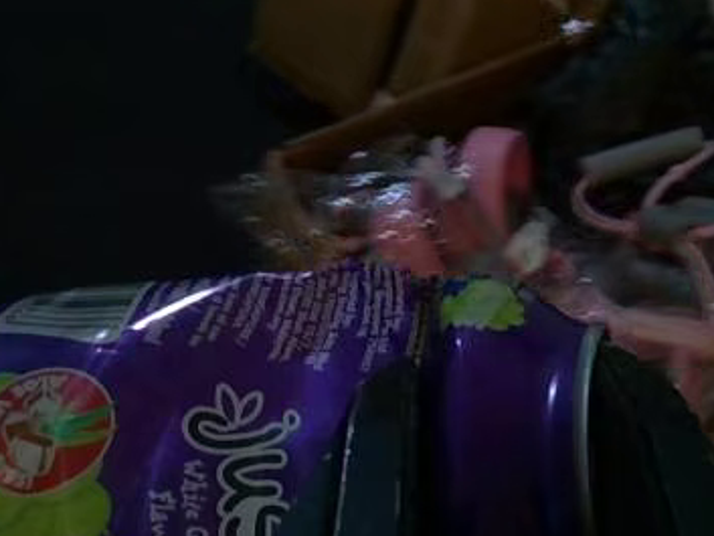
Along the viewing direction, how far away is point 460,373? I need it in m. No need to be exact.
Somewhere near 0.10 m.
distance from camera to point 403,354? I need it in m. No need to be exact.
It's 0.11 m away.
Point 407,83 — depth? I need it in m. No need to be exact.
Approximately 1.08 m.
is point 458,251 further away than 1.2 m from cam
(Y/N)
N.
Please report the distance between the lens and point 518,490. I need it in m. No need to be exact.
I'd estimate 0.09 m.
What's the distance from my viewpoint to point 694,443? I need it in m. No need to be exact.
Estimated at 0.08 m.
